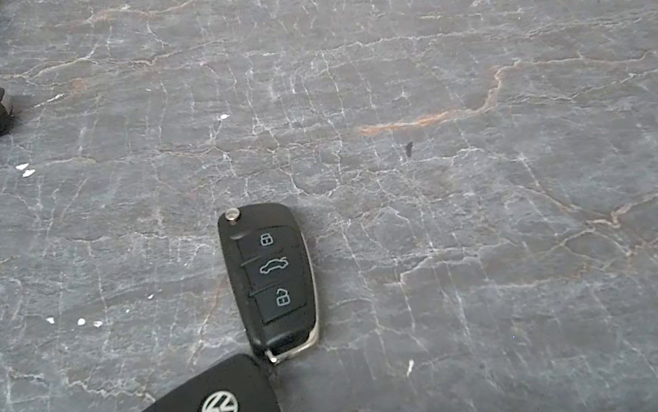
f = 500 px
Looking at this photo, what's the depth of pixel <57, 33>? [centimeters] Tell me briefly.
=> Approximately 37.0 centimetres.
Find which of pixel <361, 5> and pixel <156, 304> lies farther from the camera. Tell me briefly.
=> Farther: pixel <361, 5>
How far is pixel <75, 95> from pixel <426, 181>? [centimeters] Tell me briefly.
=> Roughly 22.4 centimetres in a straight line.
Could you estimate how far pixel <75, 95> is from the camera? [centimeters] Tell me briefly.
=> Close to 31.9 centimetres.
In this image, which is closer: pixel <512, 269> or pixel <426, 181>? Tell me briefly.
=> Pixel <512, 269>, I think.
